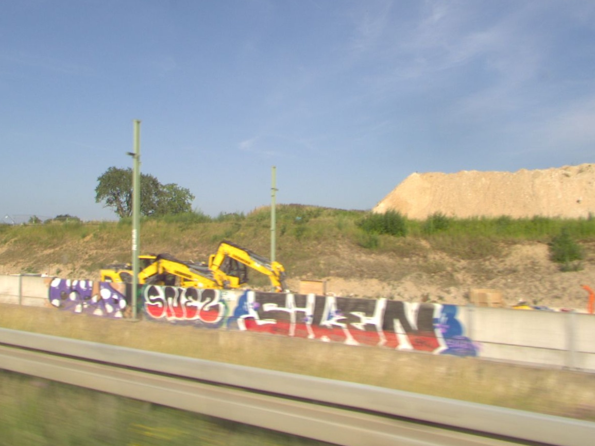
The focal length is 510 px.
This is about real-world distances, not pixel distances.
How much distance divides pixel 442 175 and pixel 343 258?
87.3 feet

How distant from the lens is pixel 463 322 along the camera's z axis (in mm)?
15988

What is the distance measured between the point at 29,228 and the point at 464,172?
5616 cm

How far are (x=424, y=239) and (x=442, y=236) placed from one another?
5.36ft

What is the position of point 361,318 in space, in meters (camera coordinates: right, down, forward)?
(2.01, 3.01, 17.04)

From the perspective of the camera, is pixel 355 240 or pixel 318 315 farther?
pixel 355 240

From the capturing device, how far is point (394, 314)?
54.9ft

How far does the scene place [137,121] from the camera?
2087 centimetres

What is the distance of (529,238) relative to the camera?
149 feet

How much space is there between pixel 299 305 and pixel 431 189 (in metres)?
48.1

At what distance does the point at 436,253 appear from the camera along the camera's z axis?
4565cm

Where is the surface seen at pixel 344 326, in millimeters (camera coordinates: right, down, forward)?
(1515, 3330, 17380)

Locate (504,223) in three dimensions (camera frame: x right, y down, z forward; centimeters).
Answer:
(1777, 6, 4743)

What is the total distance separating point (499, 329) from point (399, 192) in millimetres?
49133

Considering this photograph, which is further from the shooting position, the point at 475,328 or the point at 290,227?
the point at 290,227

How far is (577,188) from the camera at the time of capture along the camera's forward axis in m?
58.4

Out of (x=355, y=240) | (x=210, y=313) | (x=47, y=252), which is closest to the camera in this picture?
(x=210, y=313)

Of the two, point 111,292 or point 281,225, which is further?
point 281,225

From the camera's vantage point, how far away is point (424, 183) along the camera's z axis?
64.3 m

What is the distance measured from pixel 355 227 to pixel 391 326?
3293cm

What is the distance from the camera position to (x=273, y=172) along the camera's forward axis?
33.2m

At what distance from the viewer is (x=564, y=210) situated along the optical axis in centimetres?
5598

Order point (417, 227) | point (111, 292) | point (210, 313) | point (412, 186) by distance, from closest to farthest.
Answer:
1. point (210, 313)
2. point (111, 292)
3. point (417, 227)
4. point (412, 186)
